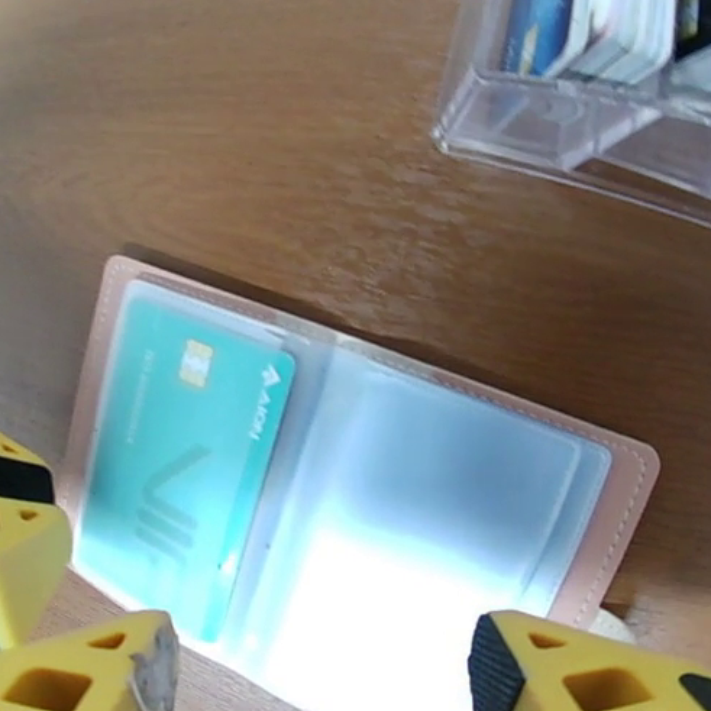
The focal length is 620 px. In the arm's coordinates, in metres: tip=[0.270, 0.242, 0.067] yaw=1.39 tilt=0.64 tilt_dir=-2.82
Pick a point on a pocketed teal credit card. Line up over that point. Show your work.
Pocketed teal credit card: pixel (193, 404)
Going straight down, the gripper lands at: (431, 538)
Gap right in the picture ≈ -0.063 m
Gap up in the picture ≈ 0.032 m
Picture right, in the arm's axes = (cos(yaw), sin(yaw)) = (cos(1.39), sin(1.39)) = (0.180, 0.984)
Picture up, in the arm's axes = (-sin(yaw), cos(yaw)) = (-0.984, 0.180)
Move = gap right · picture right + gap up · picture up = -0.063 · (0.180, 0.984) + 0.032 · (-0.984, 0.180) = (-0.043, -0.056) m
Goal = tip + move = (0.270, 0.242) + (-0.043, -0.056) = (0.227, 0.186) m
Distance to move = √((-0.043)² + (-0.056)²) = 0.071 m
Lined up before the move (within 0.02 m)? 0.071 ≥ 0.02, so no
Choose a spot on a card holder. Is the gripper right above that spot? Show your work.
Card holder: pixel (369, 498)
Going straight down, the gripper lands at: (431, 538)
Gap right in the picture ≈ -0.016 m
Gap up in the picture ≈ 0.009 m
Picture right, in the arm's axes = (cos(yaw), sin(yaw)) = (cos(1.39), sin(1.39)) = (0.180, 0.984)
Picture up, in the arm's axes = (-sin(yaw), cos(yaw)) = (-0.984, 0.180)
Move = gap right · picture right + gap up · picture up = -0.016 · (0.180, 0.984) + 0.009 · (-0.984, 0.180) = (-0.012, -0.014) m
Goal = tip + move = (0.270, 0.242) + (-0.012, -0.014) = (0.258, 0.228) m
Distance to move = √((-0.012)² + (-0.014)²) = 0.018 m
Lined up (within 0.02 m)? 0.018 < 0.02, so yes
